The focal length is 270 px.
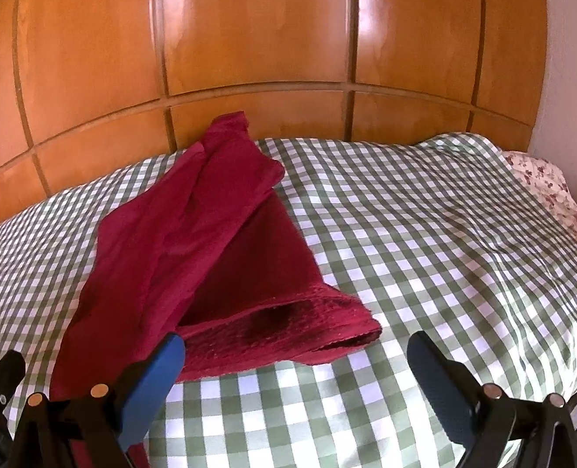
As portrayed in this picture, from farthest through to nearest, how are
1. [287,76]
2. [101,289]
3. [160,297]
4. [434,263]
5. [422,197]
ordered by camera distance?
1. [287,76]
2. [422,197]
3. [434,263]
4. [101,289]
5. [160,297]

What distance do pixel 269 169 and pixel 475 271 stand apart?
11.63 inches

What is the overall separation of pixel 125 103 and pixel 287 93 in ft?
1.162

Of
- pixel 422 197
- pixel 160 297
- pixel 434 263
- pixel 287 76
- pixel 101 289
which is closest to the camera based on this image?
pixel 160 297

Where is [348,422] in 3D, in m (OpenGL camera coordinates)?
(0.043, -0.133, -0.154)

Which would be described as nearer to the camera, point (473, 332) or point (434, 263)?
point (473, 332)

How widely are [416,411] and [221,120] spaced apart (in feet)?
1.747

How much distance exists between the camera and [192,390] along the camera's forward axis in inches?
6.73

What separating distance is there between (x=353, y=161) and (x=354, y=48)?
0.277m

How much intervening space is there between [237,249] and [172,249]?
60mm

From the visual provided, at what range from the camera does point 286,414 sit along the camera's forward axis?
15.9 centimetres

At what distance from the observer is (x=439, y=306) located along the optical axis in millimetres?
231

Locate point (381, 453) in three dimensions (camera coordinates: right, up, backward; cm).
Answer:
(6.5, -15.1, -13.2)

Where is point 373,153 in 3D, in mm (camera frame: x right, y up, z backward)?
(169, 166, -509)

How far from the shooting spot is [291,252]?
21.5 cm

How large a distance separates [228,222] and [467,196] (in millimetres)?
447

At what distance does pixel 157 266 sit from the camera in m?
0.208

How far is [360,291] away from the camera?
250mm

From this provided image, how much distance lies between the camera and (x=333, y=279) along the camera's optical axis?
262mm

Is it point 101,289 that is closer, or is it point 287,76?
point 101,289

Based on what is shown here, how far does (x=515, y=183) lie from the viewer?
465 millimetres

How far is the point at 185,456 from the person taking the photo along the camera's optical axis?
12.7 centimetres

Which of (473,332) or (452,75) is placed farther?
(452,75)
